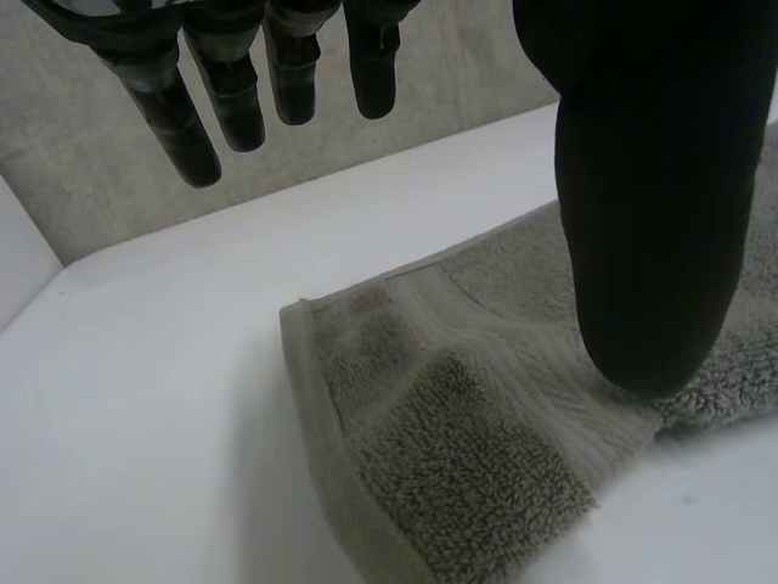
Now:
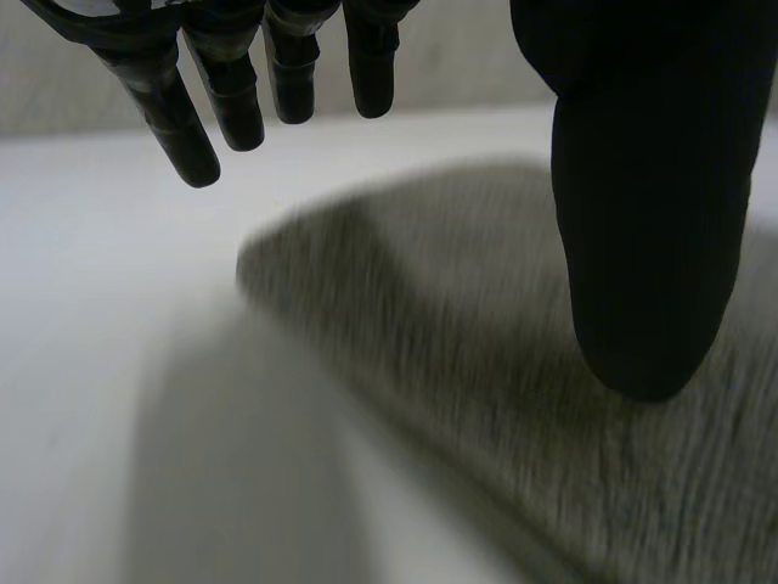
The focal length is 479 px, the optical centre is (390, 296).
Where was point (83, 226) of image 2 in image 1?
[396, 244]
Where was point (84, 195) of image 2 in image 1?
[365, 221]
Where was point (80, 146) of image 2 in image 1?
[311, 189]
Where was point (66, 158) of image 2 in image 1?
[312, 200]
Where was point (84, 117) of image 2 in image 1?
[303, 164]
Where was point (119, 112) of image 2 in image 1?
[330, 153]
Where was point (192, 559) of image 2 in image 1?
out of view
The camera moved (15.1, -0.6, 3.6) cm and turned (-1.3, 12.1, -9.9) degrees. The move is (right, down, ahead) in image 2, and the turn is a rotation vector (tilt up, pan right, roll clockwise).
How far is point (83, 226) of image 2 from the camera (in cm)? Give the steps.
In image 1: (396, 244)
Lens distortion: small
Corrected for the turn = (396, 244) rotated by (1.3, -12.1, 9.9) degrees = (304, 225)
Disparity in x = 304 − 83 = 221 px
Pixels from centre = 304 − 390 = -86 px
Depth = (focal length × move right − pixels from centre × move ahead) / disparity = (479 × 15.1 − (-86) × 3.6) / 221 = (7232.9 − (-309.6)) / 221 = 7542.5 / 221 = 34.1 cm
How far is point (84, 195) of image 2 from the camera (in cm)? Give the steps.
In image 1: (365, 221)
Lens distortion: small
Corrected for the turn = (365, 221) rotated by (1.3, -12.1, 9.9) degrees = (276, 195)
Disparity in x = 276 − 84 = 192 px
Pixels from centre = 276 − 390 = -114 px
Depth = (focal length × move right − pixels from centre × move ahead) / disparity = (479 × 15.1 − (-114) × 3.6) / 192 = (7232.9 − (-410.4)) / 192 = 7643.3 / 192 = 39.8 cm
